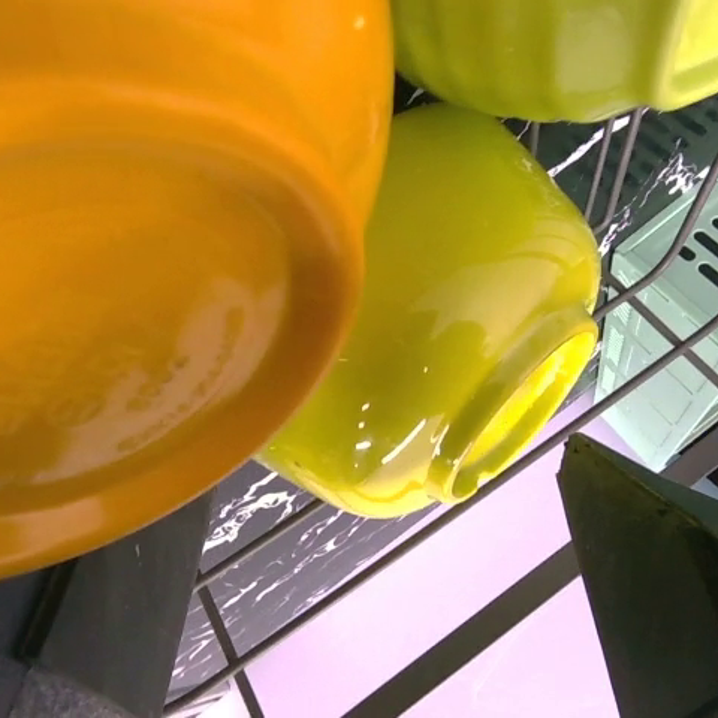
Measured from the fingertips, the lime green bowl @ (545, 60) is 9.3 cm away.
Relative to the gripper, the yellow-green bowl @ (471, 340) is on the right.
